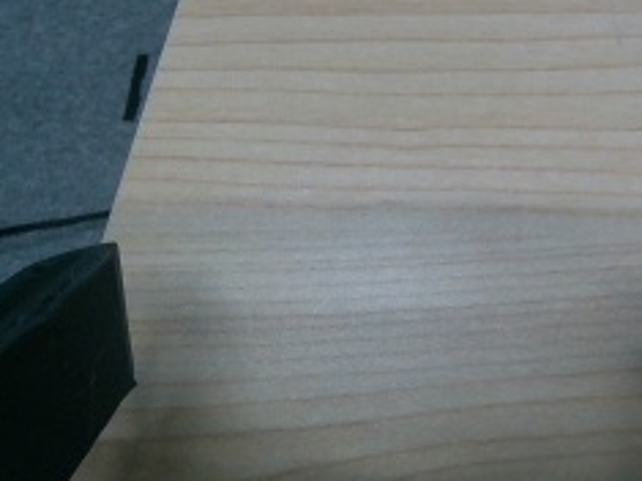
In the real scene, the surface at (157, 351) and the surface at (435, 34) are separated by 0.095 m, point to point.
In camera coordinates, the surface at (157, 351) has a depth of 0.114 m.
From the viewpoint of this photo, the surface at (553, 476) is 0.093 m away.
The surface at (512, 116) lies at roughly 0.127 m from the camera.
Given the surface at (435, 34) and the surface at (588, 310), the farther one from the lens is the surface at (435, 34).
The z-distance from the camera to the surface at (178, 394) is 0.110 m.
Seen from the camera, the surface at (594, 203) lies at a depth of 0.115 m.
